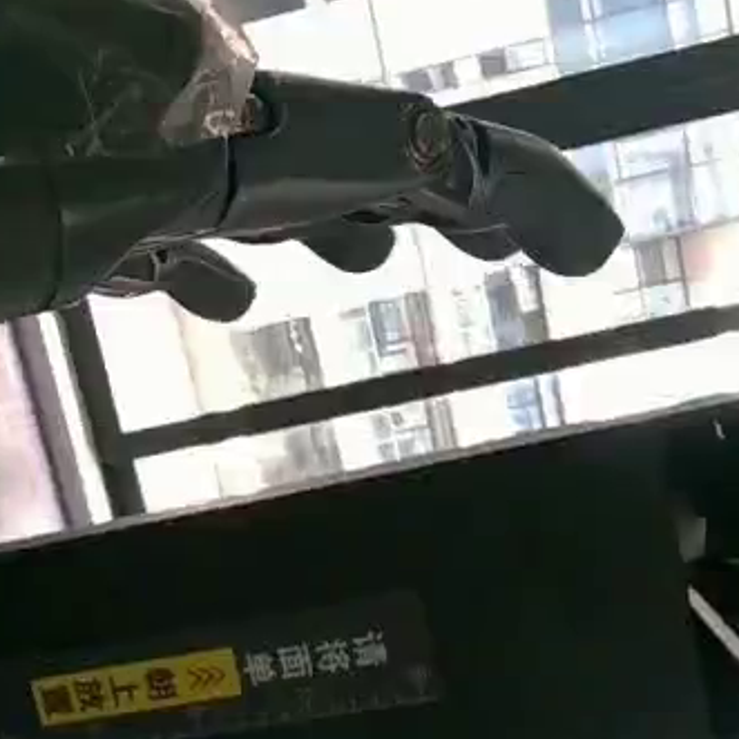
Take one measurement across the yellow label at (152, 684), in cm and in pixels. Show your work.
Actual span: about 9.0 cm
Endpoints: (36, 704), (236, 671)
Span in the image = sqrt((236 - 36)^2 + (704 - 671)^2) = 203 px
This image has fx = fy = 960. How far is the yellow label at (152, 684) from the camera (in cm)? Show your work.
Distance from the camera = focal length * actual span / span in the image = 960 * 9.0 / 203 = 42.6 cm
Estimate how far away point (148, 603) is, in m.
0.40
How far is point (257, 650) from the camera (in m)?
0.40
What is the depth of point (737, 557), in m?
0.37
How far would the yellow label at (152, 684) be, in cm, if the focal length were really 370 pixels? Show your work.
Distance from the camera = focal length * actual span / span in the image = 370 * 9.0 / 203 = 16.4 cm
